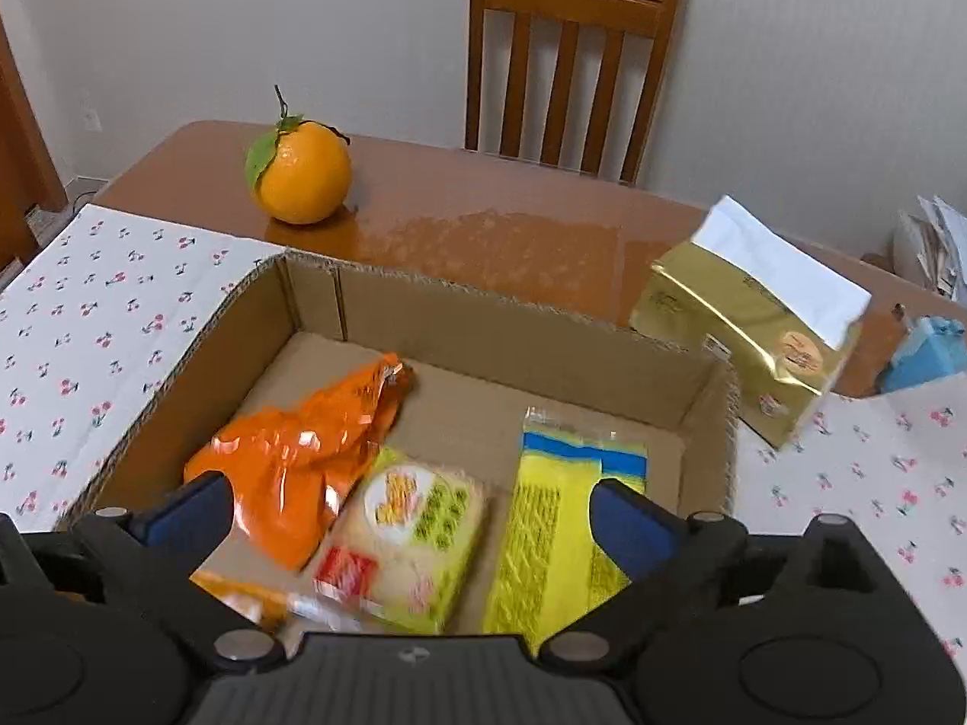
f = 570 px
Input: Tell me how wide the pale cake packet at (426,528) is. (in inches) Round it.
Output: 2in
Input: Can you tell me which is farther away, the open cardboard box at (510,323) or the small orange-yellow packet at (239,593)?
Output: the open cardboard box
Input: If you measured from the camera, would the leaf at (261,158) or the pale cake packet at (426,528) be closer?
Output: the pale cake packet
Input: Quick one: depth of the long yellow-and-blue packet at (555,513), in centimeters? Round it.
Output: 25cm
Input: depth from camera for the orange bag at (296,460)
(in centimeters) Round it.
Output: 27cm
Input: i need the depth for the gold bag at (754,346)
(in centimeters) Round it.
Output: 28cm
